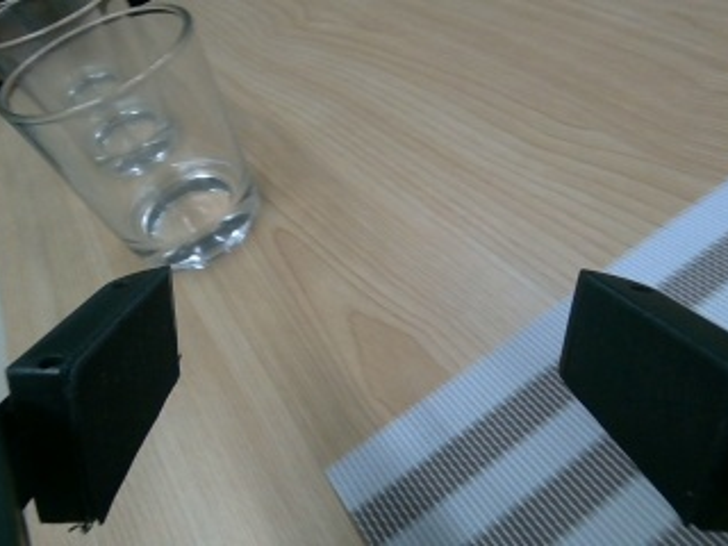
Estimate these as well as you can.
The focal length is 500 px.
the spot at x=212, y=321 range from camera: 189 mm
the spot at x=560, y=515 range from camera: 128 mm
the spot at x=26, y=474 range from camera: 62 mm
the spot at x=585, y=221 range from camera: 186 mm
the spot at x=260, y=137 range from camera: 264 mm
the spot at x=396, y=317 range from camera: 175 mm
